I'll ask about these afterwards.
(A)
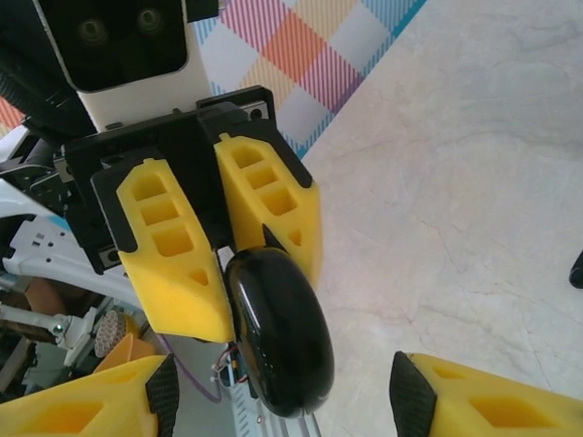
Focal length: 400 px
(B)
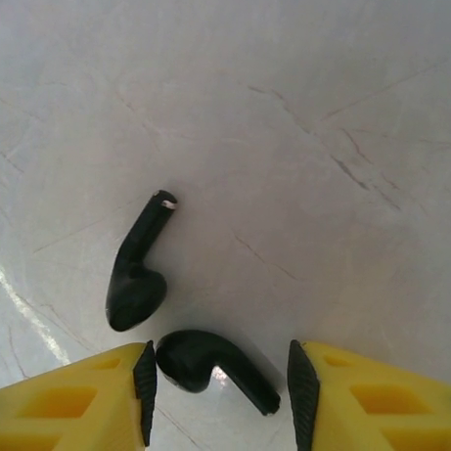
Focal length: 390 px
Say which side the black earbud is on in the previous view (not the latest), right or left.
right
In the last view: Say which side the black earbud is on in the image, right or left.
left
